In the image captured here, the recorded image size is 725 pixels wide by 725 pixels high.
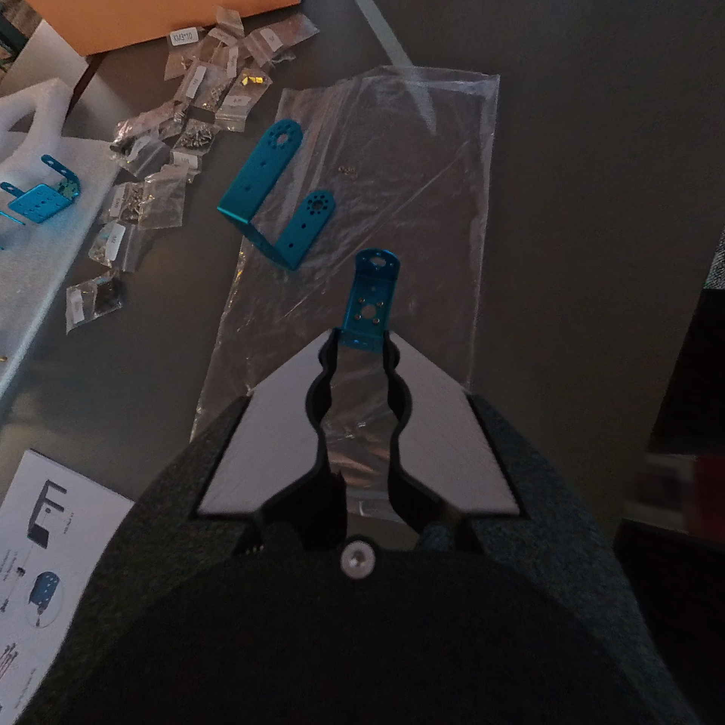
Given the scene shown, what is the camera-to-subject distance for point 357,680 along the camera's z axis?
0.040 m

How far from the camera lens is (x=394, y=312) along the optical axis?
192 mm

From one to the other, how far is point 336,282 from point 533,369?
13.2 centimetres

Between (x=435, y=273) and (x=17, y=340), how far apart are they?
0.358 m

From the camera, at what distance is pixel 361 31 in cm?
25.3

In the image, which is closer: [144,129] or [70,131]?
[144,129]

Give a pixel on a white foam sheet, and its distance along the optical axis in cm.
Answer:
(39, 251), 28.6 cm

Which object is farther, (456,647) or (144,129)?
(144,129)

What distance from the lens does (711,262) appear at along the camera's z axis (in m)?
0.156

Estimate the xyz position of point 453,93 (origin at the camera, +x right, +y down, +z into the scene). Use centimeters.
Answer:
(6.5, -19.2, 21.7)

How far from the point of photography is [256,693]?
38 millimetres

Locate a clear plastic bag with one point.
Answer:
(412,164)

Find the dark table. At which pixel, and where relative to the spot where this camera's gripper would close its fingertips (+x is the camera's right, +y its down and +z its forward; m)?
(588, 157), offset (0.137, -0.110, 0.031)

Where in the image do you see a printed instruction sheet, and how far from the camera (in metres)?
(43, 549), 0.215 metres

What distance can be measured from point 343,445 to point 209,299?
0.151 meters

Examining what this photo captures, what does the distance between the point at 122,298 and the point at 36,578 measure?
209mm

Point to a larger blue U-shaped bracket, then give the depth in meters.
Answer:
(258,178), 0.170 meters

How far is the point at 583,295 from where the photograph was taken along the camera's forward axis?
0.550 feet

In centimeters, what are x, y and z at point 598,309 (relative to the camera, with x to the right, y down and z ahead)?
(12.8, -2.9, 16.4)

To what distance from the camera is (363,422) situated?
0.595 ft

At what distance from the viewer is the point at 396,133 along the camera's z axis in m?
0.222

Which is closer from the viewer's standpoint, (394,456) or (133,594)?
(133,594)
